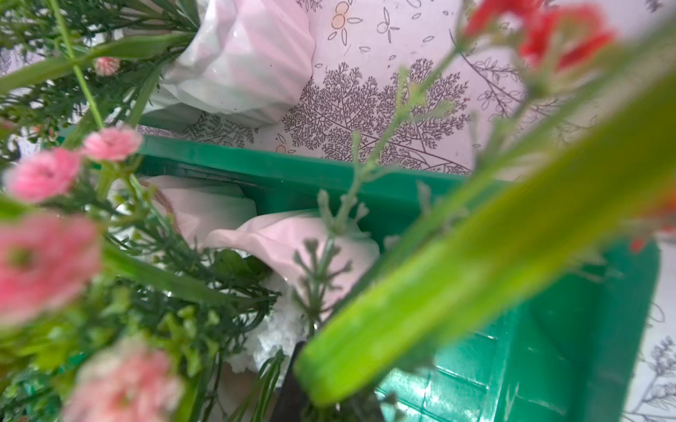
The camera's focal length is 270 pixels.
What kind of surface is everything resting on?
A pale surface printed with dark plant and branch designs.
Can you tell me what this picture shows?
It is a close-up of pink and red flowers with green leaves, with white ridged pots in and beside a green plastic tray.
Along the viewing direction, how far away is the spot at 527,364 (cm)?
approximately 14.5 cm
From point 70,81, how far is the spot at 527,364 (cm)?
approximately 24.7 cm
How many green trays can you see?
One
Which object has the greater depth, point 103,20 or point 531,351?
point 531,351
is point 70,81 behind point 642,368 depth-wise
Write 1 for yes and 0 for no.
0
